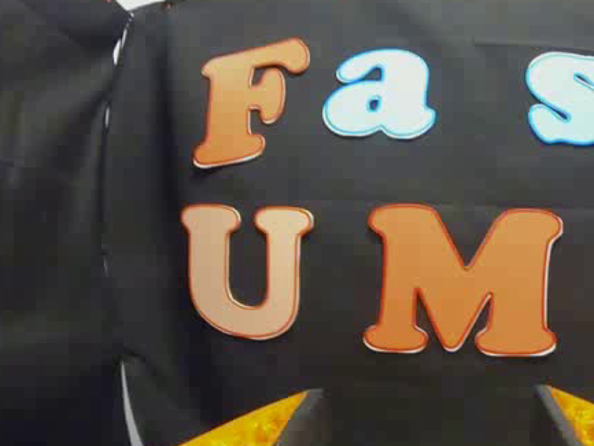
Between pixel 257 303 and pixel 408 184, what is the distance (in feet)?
1.105

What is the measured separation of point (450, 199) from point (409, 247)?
105 mm

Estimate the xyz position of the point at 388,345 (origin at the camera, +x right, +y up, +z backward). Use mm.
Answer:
(132, -212, -634)

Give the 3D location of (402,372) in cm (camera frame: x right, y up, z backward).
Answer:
(15.3, -26.6, -63.2)

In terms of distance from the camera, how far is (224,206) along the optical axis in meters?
0.751

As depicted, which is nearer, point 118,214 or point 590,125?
point 590,125

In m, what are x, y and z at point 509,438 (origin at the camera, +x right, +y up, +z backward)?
(0.320, -0.411, -0.578)

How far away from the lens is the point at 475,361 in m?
0.602

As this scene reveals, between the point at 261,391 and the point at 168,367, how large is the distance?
0.216m

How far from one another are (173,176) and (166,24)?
364 millimetres

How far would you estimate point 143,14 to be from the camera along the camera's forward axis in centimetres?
82.1

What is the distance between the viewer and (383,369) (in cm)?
64.1

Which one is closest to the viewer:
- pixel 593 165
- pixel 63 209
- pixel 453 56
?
pixel 593 165

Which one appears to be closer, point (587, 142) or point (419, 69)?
point (587, 142)

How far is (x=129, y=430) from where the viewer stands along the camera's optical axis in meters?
0.869

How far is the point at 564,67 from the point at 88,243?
3.112 feet

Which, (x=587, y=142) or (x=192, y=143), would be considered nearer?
(x=587, y=142)

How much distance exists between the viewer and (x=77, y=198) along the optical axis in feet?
2.640

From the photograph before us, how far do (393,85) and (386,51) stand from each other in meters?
0.074

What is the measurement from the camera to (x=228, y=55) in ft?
2.490

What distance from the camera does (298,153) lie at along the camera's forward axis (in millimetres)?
711

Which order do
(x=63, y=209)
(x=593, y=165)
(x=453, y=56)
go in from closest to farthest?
(x=593, y=165) < (x=453, y=56) < (x=63, y=209)

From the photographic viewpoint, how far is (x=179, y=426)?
811 mm
